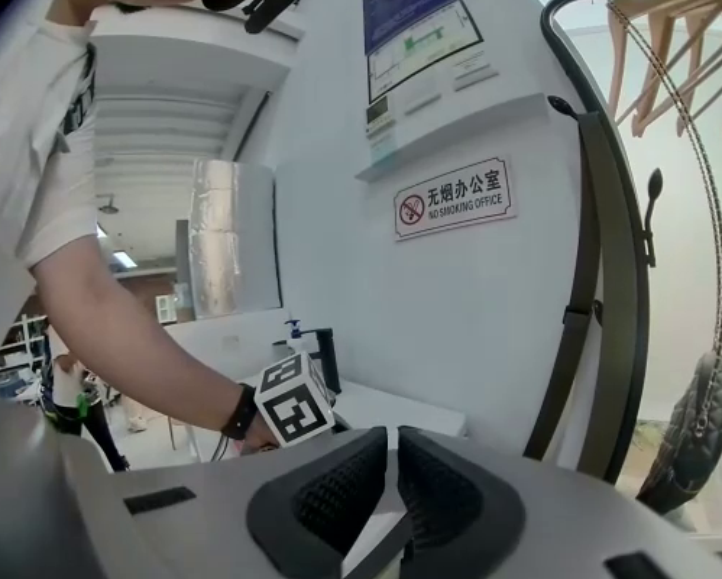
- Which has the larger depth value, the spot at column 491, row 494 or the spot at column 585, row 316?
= spot at column 585, row 316
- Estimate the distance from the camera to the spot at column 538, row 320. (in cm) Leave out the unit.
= 27.0
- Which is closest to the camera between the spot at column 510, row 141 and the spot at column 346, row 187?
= spot at column 510, row 141
